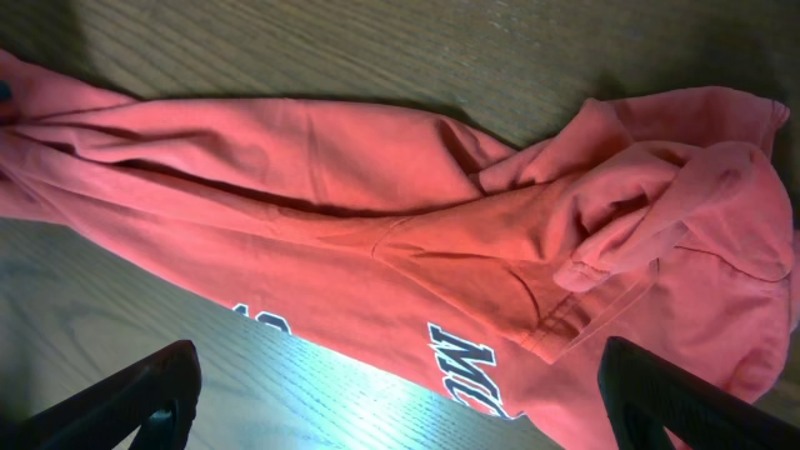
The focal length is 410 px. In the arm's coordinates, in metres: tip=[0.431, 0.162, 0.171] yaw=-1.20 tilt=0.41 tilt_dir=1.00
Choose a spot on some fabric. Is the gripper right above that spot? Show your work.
Fabric: at (454, 255)
Where the gripper would land: (461, 255)
Error right in the picture ≈ -0.004 m
Error up in the picture ≈ 0.000 m
Picture right, in the arm's axes = (cos(yaw), sin(yaw)) = (cos(-1.20), sin(-1.20)) = (0.362, -0.932)
Picture up, in the arm's axes = (-sin(yaw), cos(yaw)) = (0.932, 0.362)
Move = error right × picture right + error up × picture up = -0.004 × (0.362, -0.932) + 0.000 × (0.932, 0.362) = (-0.001, 0.004) m
Goal = tip + move = (0.431, 0.162) + (-0.001, 0.004) = (0.430, 0.166) m
Distance to move = √((-0.001)² + 0.004²) = 0.004 m
Lined up (within 0.02 m)? 0.004 < 0.02, so yes
